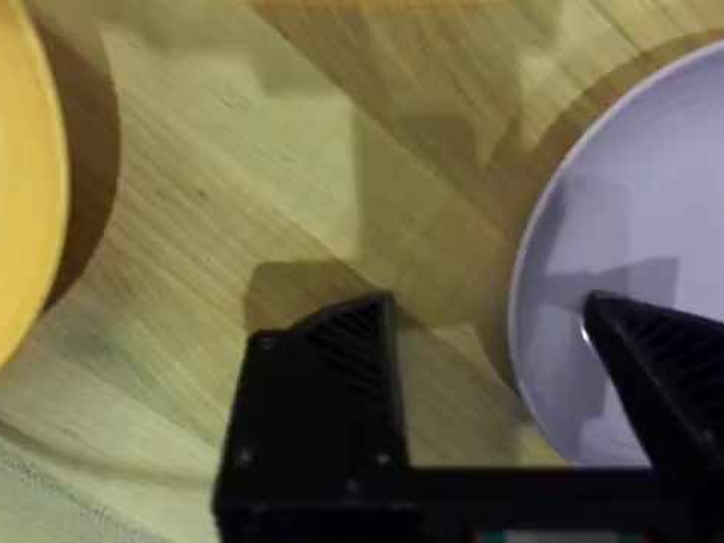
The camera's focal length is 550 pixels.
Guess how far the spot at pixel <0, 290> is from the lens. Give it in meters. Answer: Close to 0.161 meters.
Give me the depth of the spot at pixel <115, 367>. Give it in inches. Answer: 8.2 inches from the camera.
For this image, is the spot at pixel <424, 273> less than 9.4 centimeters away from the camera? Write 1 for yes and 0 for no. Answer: 0
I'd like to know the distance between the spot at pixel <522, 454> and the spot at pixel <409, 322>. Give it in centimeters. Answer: Estimated: 8.1 centimeters.
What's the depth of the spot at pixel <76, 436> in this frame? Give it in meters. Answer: Maybe 0.213 meters.
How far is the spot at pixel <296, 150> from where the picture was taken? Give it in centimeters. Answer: Somewhere near 19.5 centimeters.
